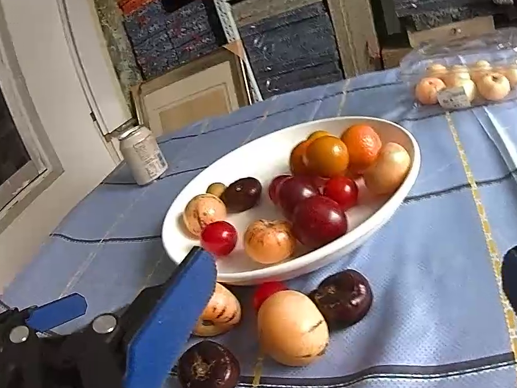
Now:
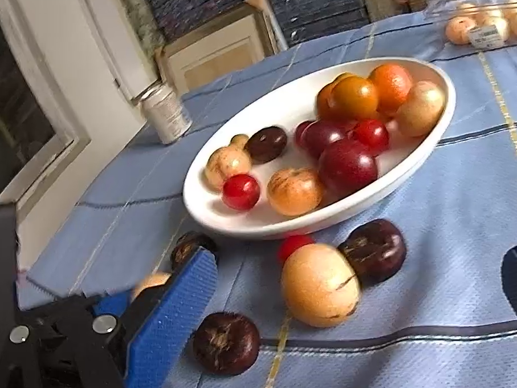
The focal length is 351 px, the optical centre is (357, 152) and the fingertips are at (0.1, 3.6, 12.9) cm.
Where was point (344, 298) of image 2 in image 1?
[315, 339]
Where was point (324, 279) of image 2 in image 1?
[298, 321]
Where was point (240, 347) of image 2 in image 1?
[220, 376]
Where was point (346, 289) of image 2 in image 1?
[317, 331]
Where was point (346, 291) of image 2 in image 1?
[317, 332]
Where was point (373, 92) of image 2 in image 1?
[344, 152]
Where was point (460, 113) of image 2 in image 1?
[425, 172]
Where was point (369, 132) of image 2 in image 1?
[340, 188]
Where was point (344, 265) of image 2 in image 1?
[315, 309]
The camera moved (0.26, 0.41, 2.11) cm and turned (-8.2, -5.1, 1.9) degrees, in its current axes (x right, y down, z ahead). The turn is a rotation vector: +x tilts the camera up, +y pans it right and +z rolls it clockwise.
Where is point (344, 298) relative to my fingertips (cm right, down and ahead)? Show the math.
In image 1: (315, 339)
Lens distortion: too large to triangulate
Depth ~ 16.7 cm
Right of the camera ~ -0.6 cm
Down from the camera ~ 7.4 cm
Offset = (right, down, depth) - fingertips = (-0.6, 7.4, 16.7) - (0.1, 3.6, 12.9) = (-0.7, 3.8, 3.8) cm
Is that point where the fingertips would close? no
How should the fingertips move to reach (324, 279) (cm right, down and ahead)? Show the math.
In image 1: (298, 321)
Lens distortion: too large to triangulate
Depth ~ 16.8 cm
Right of the camera ~ -1.6 cm
Down from the camera ~ 6.4 cm
Offset = (right, down, depth) - fingertips = (-1.6, 6.4, 16.8) - (0.1, 3.6, 12.9) = (-1.7, 2.8, 3.9) cm
Is that point where the fingertips would close? no
